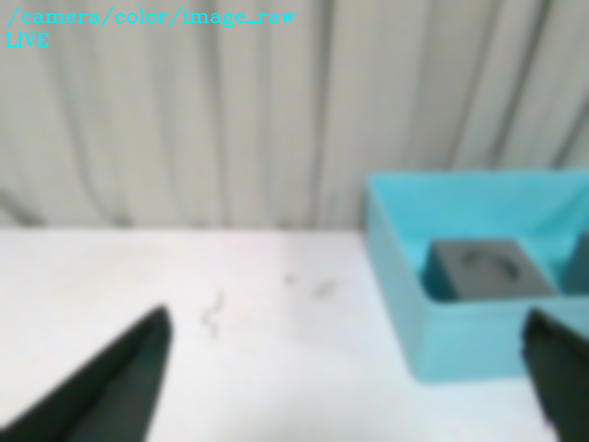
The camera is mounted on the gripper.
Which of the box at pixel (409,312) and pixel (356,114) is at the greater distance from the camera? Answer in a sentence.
Of the box at pixel (409,312) and pixel (356,114), the camera is farther from pixel (356,114).
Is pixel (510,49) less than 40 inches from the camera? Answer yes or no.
Yes
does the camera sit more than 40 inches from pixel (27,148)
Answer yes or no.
No
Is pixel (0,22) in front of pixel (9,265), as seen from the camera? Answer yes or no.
Yes
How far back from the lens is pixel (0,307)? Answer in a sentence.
The distance between the lens and pixel (0,307) is 18.7 inches.
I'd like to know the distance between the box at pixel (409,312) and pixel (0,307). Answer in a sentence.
From the box at pixel (409,312) to pixel (0,307) it is 17.2 inches.
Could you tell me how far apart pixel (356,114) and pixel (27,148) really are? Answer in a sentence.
Pixel (356,114) and pixel (27,148) sit about 15.6 inches from each other.
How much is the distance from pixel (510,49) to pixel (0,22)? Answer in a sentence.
In the real scene, pixel (510,49) and pixel (0,22) are separated by 21.1 inches, point to point.
